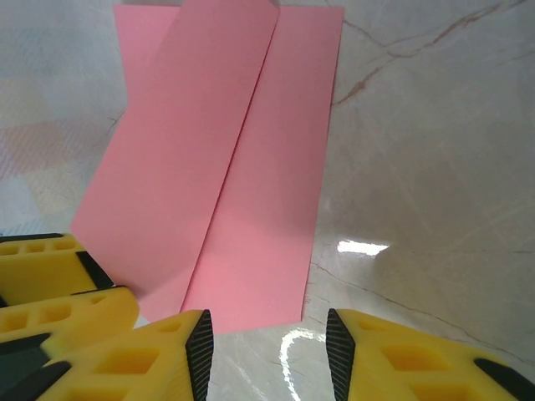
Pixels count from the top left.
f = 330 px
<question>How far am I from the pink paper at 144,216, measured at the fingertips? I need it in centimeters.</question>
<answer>Roughly 7.7 centimeters.</answer>
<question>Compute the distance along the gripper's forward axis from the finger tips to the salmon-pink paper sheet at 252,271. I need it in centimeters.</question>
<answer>Roughly 3.8 centimeters.</answer>
